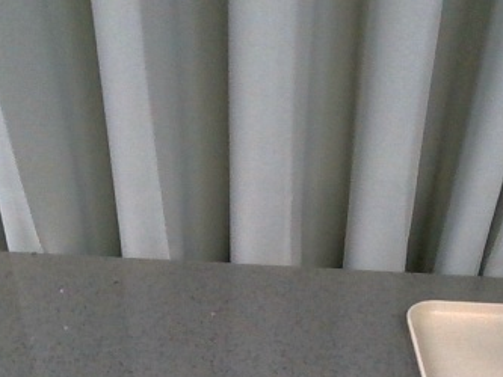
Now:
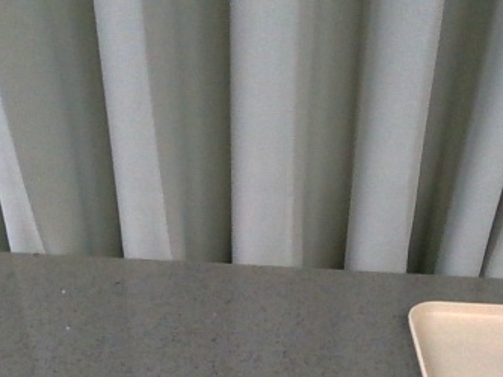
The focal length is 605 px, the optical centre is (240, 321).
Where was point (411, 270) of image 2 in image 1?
[410, 269]
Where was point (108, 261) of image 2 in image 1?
[106, 260]
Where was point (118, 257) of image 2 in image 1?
[116, 256]
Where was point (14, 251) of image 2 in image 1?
[12, 250]
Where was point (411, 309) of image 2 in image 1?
[410, 308]
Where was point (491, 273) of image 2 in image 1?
[490, 272]
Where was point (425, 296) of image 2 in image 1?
[424, 295]
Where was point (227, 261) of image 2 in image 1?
[225, 260]
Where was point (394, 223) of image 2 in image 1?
[393, 222]
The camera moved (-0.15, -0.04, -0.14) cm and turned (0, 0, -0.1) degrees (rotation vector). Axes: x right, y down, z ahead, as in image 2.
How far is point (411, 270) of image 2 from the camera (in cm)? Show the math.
In image 1: (410, 269)
Lens distortion: small
With the camera's turn undone = (410, 269) rotated by (0, 0, 0.1) degrees = (410, 269)
Parallax in x = 410 - 411 = -1 px, too small to triangulate
Depth ~ 73.6 cm
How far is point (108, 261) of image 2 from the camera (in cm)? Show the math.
In image 1: (106, 260)
Lens distortion: small
With the camera's turn undone = (106, 260) rotated by (0, 0, 0.1) degrees = (106, 260)
Parallax in x = 106 - 108 = -2 px, too small to triangulate
Depth ~ 72.7 cm
